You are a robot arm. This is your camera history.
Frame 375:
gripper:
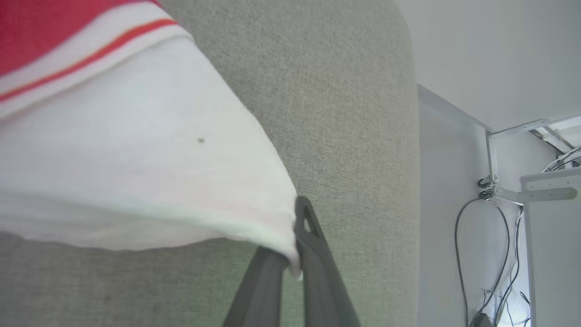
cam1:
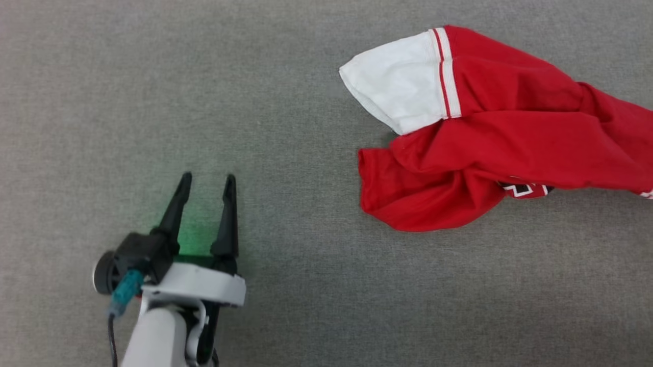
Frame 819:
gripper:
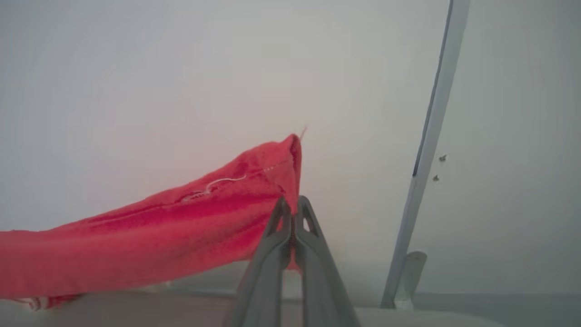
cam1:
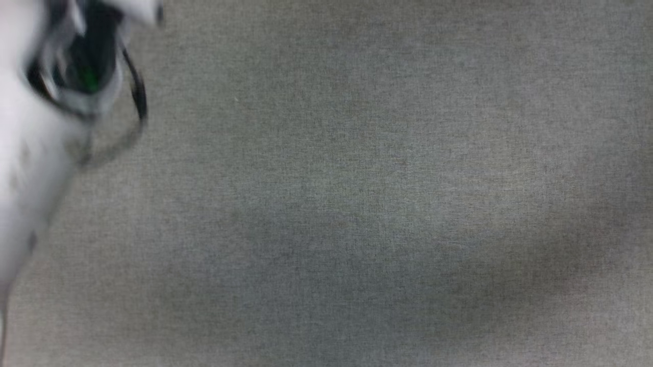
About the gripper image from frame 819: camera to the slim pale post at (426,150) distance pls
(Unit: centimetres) Its depth is about 31.8 cm.
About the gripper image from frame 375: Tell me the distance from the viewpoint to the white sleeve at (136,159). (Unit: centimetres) The depth is 8.4 cm.
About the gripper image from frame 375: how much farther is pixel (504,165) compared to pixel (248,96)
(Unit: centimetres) By about 75.1 cm.
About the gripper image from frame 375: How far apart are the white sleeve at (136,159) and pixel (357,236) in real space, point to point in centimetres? 13.0 cm or so.
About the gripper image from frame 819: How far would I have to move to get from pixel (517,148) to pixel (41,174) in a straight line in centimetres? I'd say 69.4 cm.
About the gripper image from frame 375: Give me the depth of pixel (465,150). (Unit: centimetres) Its depth is about 81.0 cm.
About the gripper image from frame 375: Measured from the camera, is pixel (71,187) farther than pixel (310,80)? no
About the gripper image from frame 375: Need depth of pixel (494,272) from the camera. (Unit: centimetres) Depth: 74.6 cm.
